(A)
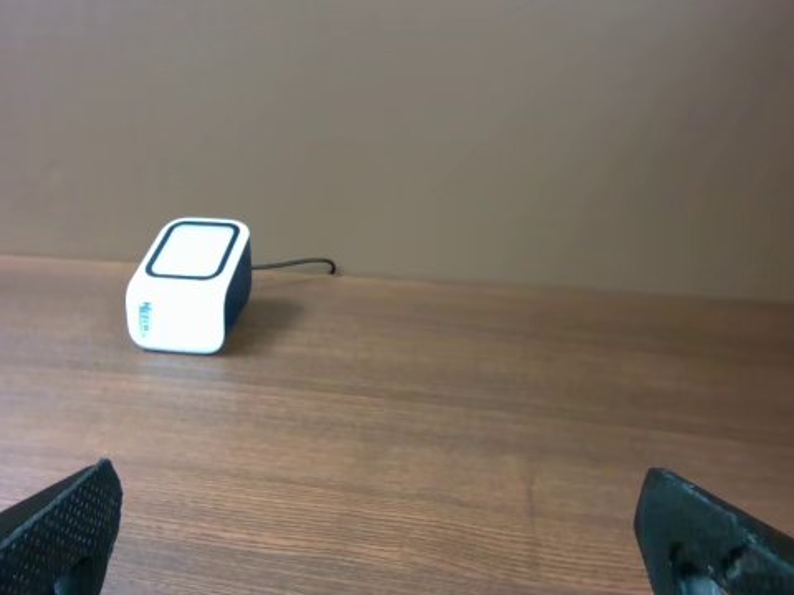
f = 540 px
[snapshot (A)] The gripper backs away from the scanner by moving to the right.
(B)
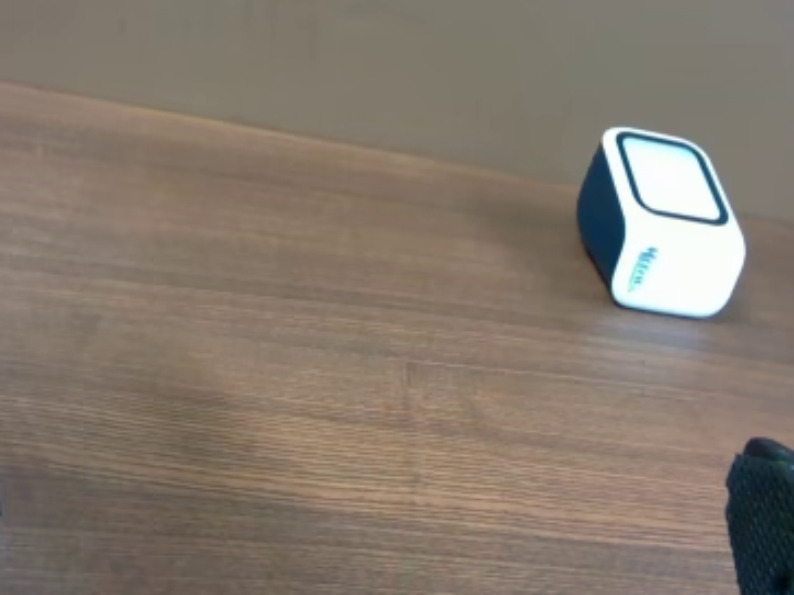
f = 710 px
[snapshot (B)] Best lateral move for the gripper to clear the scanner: left.
